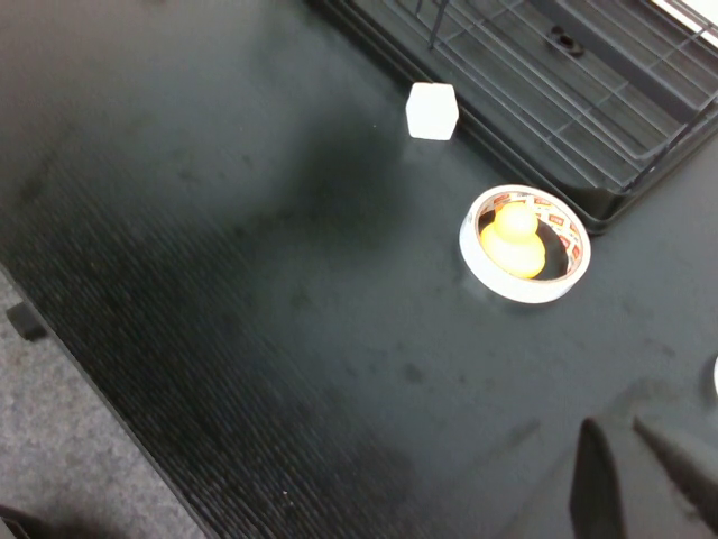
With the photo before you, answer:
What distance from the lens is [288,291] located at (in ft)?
1.53

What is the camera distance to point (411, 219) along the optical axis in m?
0.52

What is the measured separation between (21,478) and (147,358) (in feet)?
2.64

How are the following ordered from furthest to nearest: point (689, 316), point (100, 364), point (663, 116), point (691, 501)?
point (663, 116), point (689, 316), point (100, 364), point (691, 501)

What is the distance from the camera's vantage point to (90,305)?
1.414 ft

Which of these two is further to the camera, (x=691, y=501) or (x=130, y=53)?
(x=130, y=53)

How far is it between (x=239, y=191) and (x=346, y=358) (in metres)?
0.15

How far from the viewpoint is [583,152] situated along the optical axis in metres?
0.57

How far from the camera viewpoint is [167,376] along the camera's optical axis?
1.374 feet

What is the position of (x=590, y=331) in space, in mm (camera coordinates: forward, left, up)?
(507, -173, -35)

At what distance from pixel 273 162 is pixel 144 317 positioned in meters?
0.16

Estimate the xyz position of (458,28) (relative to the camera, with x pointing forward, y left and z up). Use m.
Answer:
(0.633, -0.093, 0.236)

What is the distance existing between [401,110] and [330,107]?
0.202 feet

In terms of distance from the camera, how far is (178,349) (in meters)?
0.43

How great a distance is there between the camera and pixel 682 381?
19.86 inches

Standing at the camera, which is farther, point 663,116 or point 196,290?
point 663,116

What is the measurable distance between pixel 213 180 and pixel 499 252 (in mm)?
215

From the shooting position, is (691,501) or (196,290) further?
(196,290)

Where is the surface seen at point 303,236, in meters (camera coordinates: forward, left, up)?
(0.491, 0.039, 0.035)

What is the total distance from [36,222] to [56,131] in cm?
7.8

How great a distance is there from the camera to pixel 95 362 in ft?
1.36

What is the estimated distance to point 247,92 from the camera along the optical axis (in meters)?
0.55

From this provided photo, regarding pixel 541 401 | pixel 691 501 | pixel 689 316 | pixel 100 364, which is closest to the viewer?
pixel 691 501
